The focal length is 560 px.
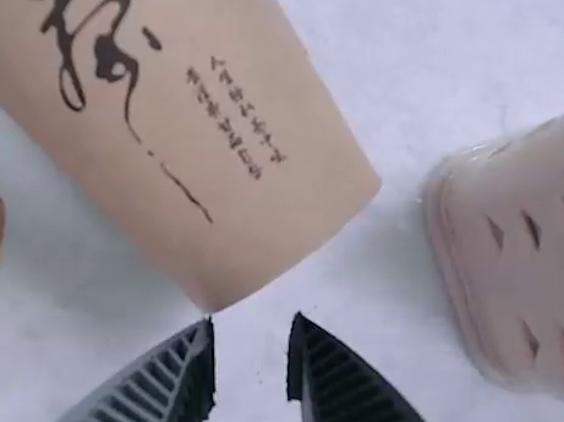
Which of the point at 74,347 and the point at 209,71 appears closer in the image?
the point at 209,71

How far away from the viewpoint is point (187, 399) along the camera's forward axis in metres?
0.108

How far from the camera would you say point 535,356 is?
0.449 ft

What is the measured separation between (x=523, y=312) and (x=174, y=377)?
83mm

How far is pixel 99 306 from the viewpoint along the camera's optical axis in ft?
0.488

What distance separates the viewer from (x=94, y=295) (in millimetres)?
149

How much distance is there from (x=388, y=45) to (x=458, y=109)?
2.7 centimetres

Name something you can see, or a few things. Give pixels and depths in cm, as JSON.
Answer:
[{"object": "printed cup", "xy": [147, 110], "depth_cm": 10.1}]

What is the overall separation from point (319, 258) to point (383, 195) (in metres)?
0.026

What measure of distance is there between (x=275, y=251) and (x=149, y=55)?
44 mm

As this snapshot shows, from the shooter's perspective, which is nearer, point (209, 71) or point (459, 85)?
point (209, 71)

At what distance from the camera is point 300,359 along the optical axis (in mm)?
122

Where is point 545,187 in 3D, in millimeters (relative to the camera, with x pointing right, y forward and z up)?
(51, 115, 4)

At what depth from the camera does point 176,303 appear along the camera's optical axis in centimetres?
15.1

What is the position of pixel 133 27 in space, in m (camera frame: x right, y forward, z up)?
(-0.026, 0.098, 0.033)

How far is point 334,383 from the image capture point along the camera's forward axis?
0.363 ft

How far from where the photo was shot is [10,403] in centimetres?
14.8
